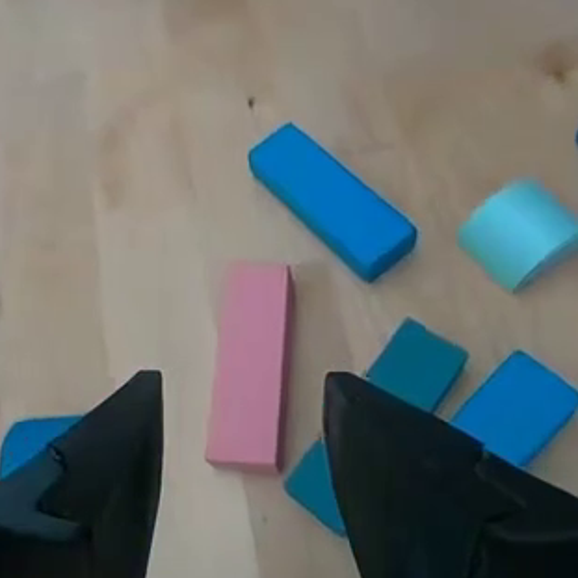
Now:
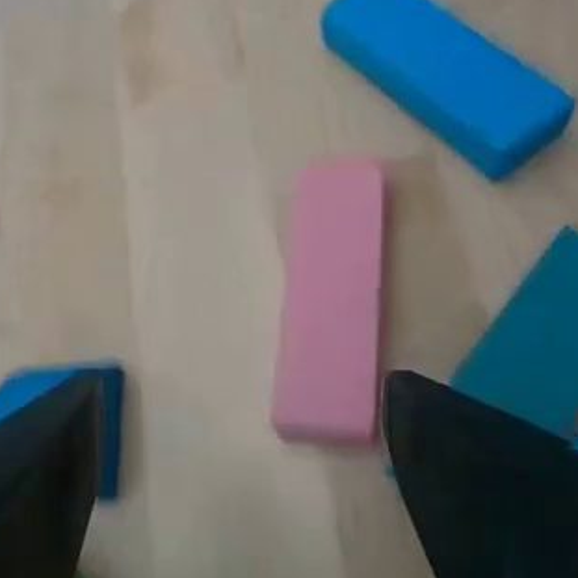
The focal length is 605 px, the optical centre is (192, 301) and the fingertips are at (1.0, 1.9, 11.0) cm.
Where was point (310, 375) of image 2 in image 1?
[233, 422]
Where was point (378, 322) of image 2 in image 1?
[282, 382]
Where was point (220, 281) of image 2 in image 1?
[171, 350]
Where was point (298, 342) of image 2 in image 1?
[225, 398]
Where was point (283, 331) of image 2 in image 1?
[215, 390]
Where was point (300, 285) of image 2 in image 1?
[227, 355]
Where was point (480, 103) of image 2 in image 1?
[355, 228]
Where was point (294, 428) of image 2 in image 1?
[223, 460]
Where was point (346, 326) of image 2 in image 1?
[259, 386]
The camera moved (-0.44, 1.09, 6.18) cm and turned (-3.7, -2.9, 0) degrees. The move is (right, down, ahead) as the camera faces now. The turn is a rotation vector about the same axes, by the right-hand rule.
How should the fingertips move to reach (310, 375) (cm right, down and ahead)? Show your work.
Match in image 1: (233, 422)
Lens distortion: small
With the camera's turn undone = (233, 422) rotated by (3.7, 2.9, 0) degrees = (263, 382)
Parallax in x = 263 - 310 = -47 px
Pixels from centre = 263 - 192 = 71 px
Depth = (focal length * move right - pixels from centre * move ahead) / parallax = (605 * (-0.44) - 71 * 6.18) / (-47) = (-266.2 - 438.78) / (-47) = -704.98 / (-47) = 15.0 cm
Right of the camera = (x - centre x) * depth / focal length = (310 - 192) * 15.0 / 605 = 2.9 cm
Down from the camera = (y - centre y) * depth / focal length = (375 - 301) * 15.0 / 605 = 1.8 cm
From the fingertips = (right, down, depth) - fingertips = (2.9, 1.8, 15.0) - (1.0, 1.9, 11.0) = (1.9, -0.1, 4.0) cm
Would closing now pinch that exact spot? no
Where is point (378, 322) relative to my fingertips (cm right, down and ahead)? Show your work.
Match in image 1: (282, 382)
Lens distortion: small
With the camera's turn undone = (282, 382) rotated by (3.7, 2.9, 0) degrees = (313, 343)
Parallax in x = 313 - 378 = -65 px
Pixels from centre = 313 - 192 = 121 px
Depth = (focal length * move right - pixels from centre * move ahead) / parallax = (605 * (-0.44) - 121 * 6.18) / (-65) = (-266.2 - 747.78) / (-65) = -1013.98 / (-65) = 15.6 cm
Right of the camera = (x - centre x) * depth / focal length = (378 - 192) * 15.6 / 605 = 4.8 cm
Down from the camera = (y - centre y) * depth / focal length = (322 - 301) * 15.6 / 605 = 0.5 cm
From the fingertips = (right, down, depth) - fingertips = (4.8, 0.5, 15.6) - (1.0, 1.9, 11.0) = (3.8, -1.4, 4.6) cm
Would closing now pinch that exact spot? no
